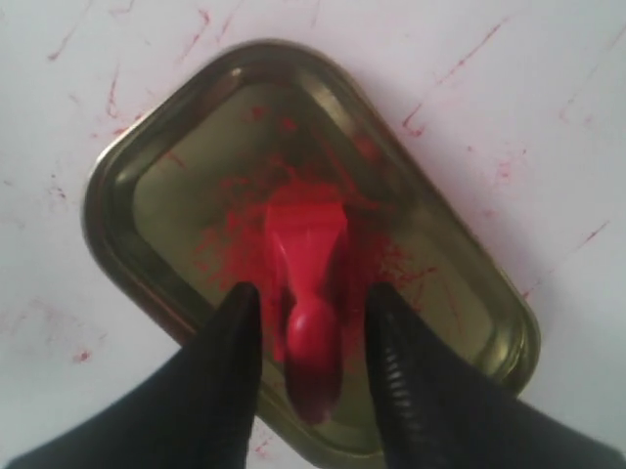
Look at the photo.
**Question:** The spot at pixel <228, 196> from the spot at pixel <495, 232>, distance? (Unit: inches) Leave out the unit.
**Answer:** 3.1

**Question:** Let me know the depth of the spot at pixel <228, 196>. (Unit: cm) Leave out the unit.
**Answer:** 13.7

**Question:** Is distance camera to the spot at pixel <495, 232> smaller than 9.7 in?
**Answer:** Yes.

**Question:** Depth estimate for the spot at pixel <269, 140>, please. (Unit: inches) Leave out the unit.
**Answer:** 5.2

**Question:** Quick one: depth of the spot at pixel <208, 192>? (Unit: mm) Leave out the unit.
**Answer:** 136

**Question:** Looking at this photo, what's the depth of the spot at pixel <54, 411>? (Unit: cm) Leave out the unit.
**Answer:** 15.7

